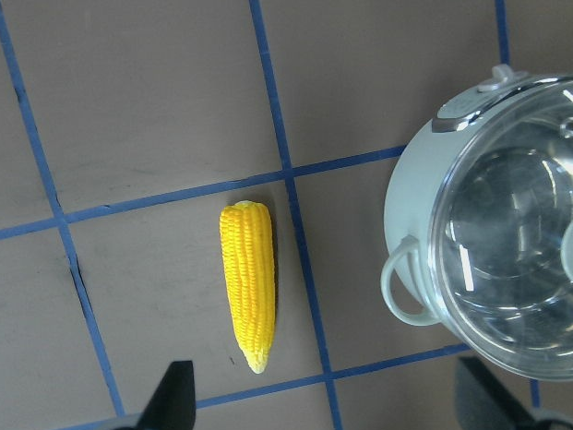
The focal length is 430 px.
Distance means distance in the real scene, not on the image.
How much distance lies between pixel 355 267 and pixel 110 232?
0.26 meters

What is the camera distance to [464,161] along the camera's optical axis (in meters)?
0.32

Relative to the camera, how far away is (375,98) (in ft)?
1.42

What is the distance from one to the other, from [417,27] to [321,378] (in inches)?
15.43

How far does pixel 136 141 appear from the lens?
1.411 feet

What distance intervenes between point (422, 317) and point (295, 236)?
158mm

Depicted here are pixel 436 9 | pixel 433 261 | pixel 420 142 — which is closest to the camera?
pixel 433 261

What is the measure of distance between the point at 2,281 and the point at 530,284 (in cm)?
52.9

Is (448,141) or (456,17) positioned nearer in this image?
(448,141)

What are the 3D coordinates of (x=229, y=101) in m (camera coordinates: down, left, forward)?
(-0.114, 0.057, 0.427)

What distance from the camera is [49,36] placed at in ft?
1.34

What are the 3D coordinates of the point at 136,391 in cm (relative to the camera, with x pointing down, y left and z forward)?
(19.9, 17.0, 48.2)

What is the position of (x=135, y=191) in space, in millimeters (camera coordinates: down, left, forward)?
(-24, 155, 440)

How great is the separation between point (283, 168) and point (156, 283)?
0.605ft

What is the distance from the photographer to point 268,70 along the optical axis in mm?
423

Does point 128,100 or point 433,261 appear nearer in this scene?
point 433,261

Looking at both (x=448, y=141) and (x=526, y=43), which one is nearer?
(x=448, y=141)

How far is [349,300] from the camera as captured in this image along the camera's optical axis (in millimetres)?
474

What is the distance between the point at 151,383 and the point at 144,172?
0.780 ft

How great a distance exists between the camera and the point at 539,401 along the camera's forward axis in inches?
20.08

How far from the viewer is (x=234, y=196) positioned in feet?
1.47

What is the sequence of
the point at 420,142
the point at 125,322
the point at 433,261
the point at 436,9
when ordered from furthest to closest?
the point at 125,322
the point at 436,9
the point at 420,142
the point at 433,261

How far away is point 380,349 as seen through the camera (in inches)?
19.18
